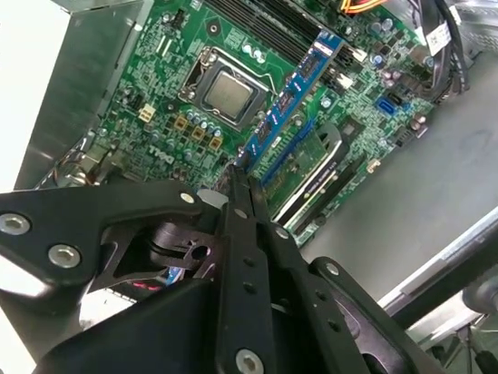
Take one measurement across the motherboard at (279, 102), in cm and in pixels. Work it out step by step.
Real size ≈ 24.9 cm
Opposite edges: (134, 47), (396, 147)
Apparent size = √((396 − 134)² + (147 − 47)²) = 280 px
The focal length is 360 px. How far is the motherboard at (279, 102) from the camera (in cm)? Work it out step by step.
Distance = focal length × real size / apparent size = 360 × 24.9 / 280 = 32.0 cm
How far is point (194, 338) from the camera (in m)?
0.074
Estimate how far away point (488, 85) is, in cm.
27.0
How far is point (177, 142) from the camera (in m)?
0.343
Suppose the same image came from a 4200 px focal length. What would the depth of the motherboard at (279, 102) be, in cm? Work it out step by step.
Distance = focal length × real size / apparent size = 4200 × 24.9 / 280 = 373.5 cm
